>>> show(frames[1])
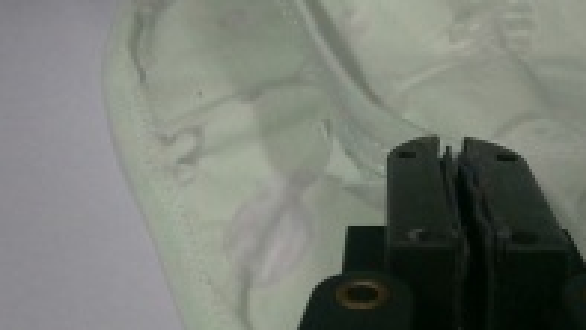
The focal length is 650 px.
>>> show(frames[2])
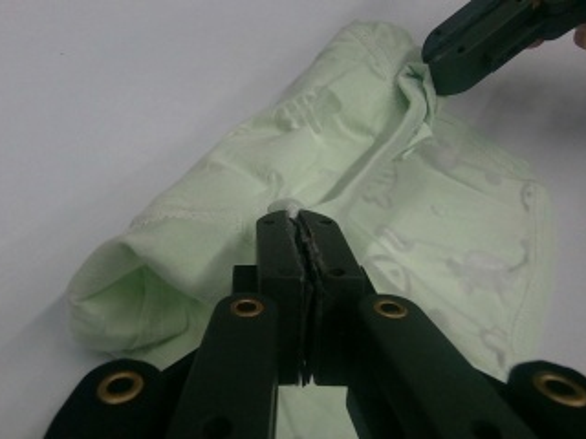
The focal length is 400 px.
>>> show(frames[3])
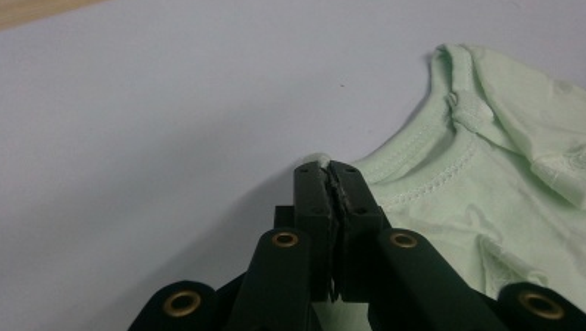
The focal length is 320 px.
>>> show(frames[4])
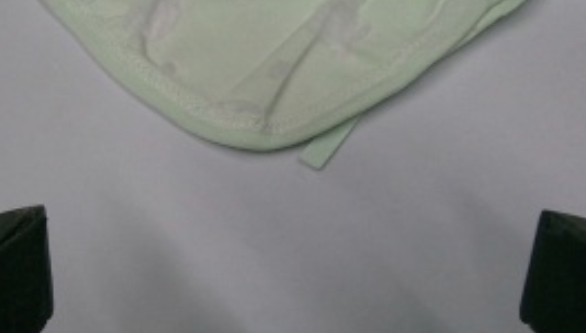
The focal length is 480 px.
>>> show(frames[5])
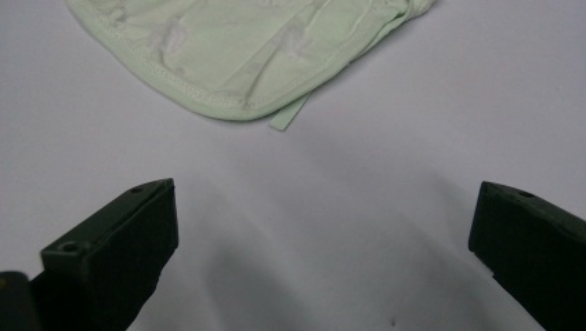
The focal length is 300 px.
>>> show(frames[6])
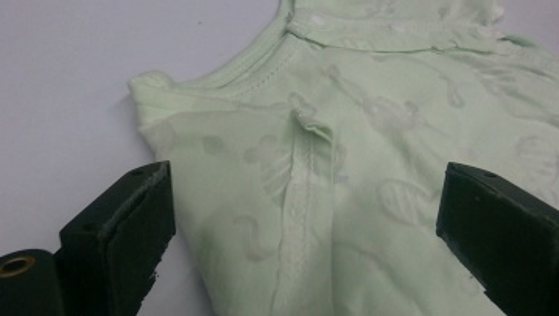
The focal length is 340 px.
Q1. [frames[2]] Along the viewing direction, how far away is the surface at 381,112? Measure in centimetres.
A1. 17.7

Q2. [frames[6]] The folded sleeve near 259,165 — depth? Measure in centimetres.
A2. 13.7

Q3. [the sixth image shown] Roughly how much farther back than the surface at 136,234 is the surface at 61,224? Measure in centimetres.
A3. 5.8

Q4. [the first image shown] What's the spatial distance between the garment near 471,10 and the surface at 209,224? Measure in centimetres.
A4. 8.2

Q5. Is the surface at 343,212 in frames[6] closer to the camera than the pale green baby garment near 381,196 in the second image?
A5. Yes

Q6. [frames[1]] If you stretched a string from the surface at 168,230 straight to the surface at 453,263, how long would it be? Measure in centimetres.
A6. 10.8

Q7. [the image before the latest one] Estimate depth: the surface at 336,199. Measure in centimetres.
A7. 11.7

